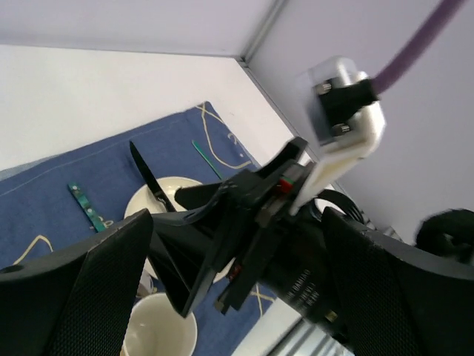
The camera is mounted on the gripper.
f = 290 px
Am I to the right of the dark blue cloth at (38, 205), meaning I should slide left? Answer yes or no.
Yes.
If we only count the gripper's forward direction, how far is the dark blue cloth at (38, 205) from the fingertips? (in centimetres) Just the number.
14.6
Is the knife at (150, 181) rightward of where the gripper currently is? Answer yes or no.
No.
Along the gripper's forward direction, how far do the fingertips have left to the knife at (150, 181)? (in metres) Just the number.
0.230
